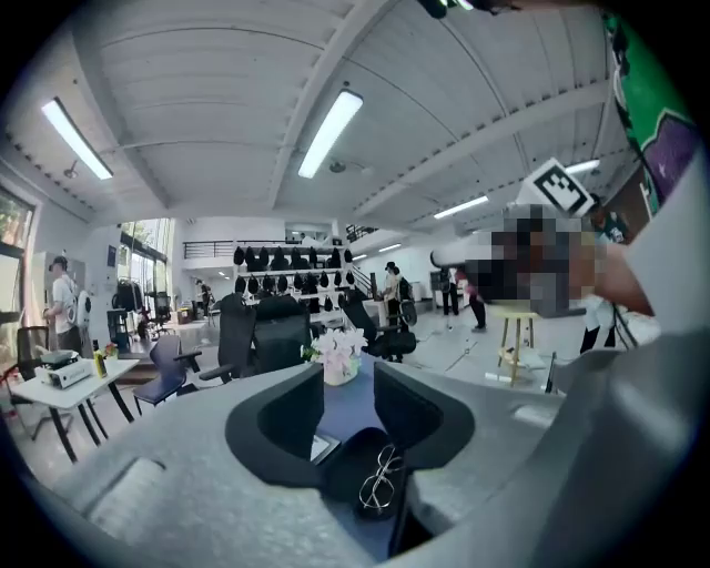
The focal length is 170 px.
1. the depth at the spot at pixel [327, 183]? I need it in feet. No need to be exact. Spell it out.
nine feet
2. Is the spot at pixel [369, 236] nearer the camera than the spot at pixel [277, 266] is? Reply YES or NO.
NO
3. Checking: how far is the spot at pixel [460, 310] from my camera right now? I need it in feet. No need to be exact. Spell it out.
fifteen feet
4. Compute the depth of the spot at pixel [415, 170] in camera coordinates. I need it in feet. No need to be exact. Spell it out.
eight feet
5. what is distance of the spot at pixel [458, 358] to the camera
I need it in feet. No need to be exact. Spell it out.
six feet
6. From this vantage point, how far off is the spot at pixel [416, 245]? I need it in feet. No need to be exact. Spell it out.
seventeen feet
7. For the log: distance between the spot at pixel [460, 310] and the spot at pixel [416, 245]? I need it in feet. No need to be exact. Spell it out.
eight feet
